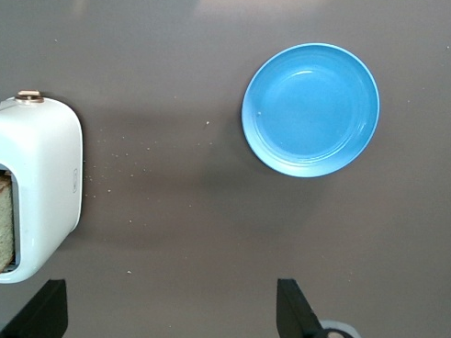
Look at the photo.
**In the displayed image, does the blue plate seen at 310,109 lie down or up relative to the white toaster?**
Up.

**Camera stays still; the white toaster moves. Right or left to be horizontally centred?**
Right.

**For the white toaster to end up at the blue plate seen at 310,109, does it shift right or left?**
Right.

